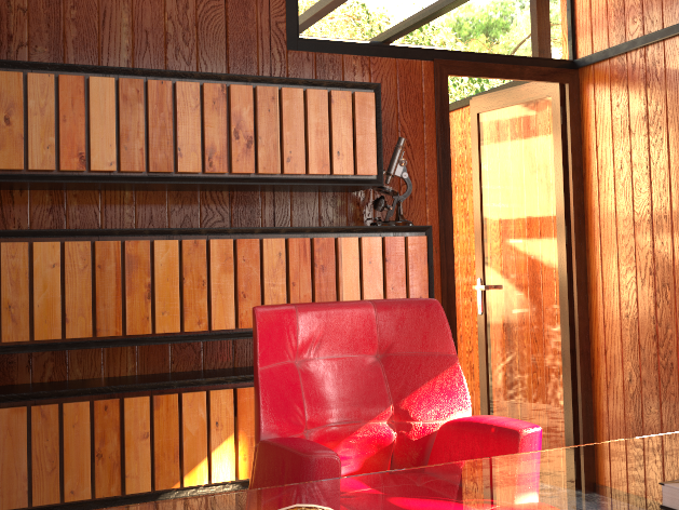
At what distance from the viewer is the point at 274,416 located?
242 cm

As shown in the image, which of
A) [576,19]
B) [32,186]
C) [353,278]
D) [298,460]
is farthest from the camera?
[576,19]

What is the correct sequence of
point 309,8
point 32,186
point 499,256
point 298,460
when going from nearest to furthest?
point 298,460 → point 32,186 → point 309,8 → point 499,256

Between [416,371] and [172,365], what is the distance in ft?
4.08

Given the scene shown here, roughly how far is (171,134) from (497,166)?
6.49 ft

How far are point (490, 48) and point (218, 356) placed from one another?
5.83 feet

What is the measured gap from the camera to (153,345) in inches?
140

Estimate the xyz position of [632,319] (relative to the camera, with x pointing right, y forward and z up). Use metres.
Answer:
(1.24, 3.99, -0.27)

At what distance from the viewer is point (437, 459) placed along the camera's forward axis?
2574 mm

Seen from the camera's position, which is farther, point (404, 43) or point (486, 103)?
point (486, 103)

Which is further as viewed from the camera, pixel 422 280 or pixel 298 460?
pixel 422 280

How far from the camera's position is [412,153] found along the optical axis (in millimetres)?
3978

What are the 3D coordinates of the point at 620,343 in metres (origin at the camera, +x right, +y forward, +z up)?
(1.21, 4.07, -0.38)

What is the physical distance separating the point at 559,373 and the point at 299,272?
1573 mm

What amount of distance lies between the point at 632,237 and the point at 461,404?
1.72 meters

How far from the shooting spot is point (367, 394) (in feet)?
8.81

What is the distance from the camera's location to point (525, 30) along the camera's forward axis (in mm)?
4228

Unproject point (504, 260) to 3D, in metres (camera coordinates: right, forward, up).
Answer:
(0.82, 4.70, -0.03)

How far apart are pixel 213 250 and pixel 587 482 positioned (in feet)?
6.11

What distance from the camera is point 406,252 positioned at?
11.9 ft

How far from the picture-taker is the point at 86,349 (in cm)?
348

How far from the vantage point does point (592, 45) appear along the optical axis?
4.20m

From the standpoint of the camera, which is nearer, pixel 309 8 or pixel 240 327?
pixel 240 327
